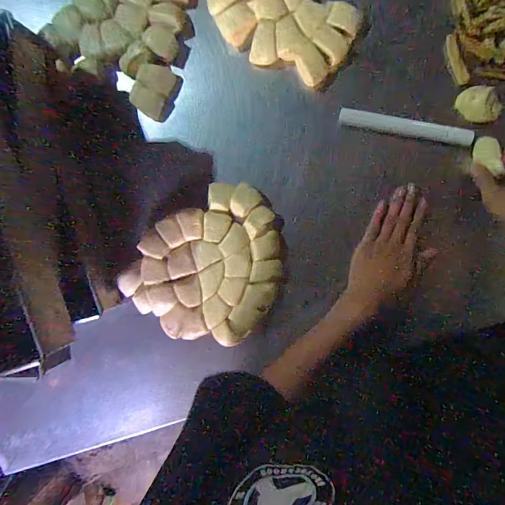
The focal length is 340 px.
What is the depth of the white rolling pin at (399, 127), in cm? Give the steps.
Edge pixels: (338, 116), (474, 139)
Actual size ≈ 20.0 cm
Apparent size = √((474 - 338)² + (139 - 116)²) = 138 px
Distance = focal length · actual size / apparent size = 340 · 20.0 / 138 = 49.3 cm
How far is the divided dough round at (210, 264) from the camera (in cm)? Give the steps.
Edge pixels: (142, 314), (262, 194)
Actual size ≈ 26.1 cm
Apparent size = √((262 - 142)² + (314 - 194)²) = 170 px
Distance = focal length · actual size / apparent size = 340 · 26.1 / 170 = 52.2 cm
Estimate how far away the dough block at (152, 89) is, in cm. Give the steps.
Edge pixels: (167, 66), (148, 117)
Actual size ≈ 8.2 cm
Apparent size = √((167 - 148)² + (117 - 66)²) = 54 px
Distance = focal length · actual size / apparent size = 340 · 8.2 / 54 = 51.6 cm
